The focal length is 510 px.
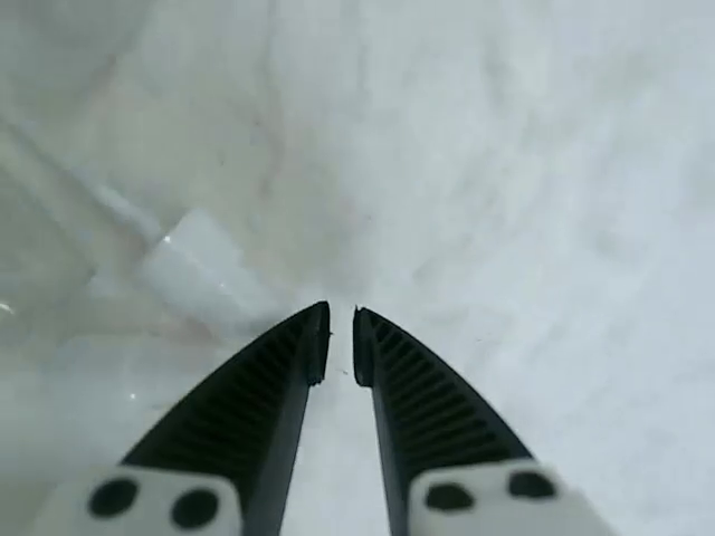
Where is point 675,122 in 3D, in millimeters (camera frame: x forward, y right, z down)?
(126, 81, -34)

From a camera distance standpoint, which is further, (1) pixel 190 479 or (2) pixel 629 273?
(2) pixel 629 273

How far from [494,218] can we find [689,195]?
0.164 ft

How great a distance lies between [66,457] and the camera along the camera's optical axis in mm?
168

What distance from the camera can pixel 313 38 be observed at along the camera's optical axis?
12.5 cm

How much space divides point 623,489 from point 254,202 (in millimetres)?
145

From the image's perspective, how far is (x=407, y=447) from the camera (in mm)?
90

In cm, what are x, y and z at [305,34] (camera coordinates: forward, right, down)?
(12.5, -1.1, -5.6)

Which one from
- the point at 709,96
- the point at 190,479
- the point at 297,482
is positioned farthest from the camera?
the point at 297,482

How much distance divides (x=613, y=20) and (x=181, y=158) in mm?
112

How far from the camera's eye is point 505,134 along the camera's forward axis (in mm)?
130

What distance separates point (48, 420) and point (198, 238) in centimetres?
8.2

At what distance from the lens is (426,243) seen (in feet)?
0.459

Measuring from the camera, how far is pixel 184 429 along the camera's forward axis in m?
0.091

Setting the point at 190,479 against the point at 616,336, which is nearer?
the point at 190,479

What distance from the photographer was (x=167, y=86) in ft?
0.429

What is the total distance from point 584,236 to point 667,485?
89 millimetres

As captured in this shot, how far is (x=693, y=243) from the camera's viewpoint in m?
0.136

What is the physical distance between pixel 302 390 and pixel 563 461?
0.309 feet

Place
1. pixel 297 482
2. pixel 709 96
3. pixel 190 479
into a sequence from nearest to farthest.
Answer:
pixel 190 479 → pixel 709 96 → pixel 297 482

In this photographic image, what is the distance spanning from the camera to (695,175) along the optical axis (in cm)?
13.0

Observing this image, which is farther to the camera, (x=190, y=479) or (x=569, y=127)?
(x=569, y=127)

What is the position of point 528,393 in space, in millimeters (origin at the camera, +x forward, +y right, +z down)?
(152, 53, 40)
